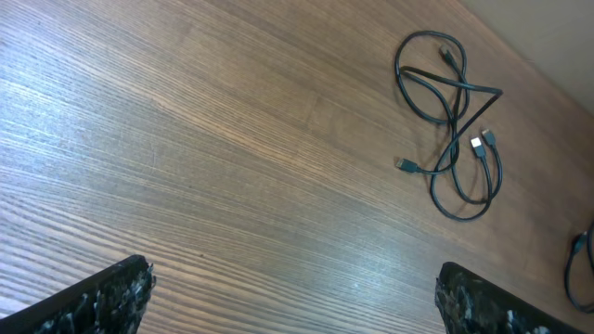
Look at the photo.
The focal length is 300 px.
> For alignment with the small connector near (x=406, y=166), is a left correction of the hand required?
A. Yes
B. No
B.
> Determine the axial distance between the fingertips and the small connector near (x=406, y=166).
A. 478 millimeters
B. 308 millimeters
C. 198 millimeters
B.
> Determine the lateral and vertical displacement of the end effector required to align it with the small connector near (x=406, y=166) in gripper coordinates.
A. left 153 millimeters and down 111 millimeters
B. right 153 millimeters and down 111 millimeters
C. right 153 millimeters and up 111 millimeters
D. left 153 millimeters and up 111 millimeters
B.
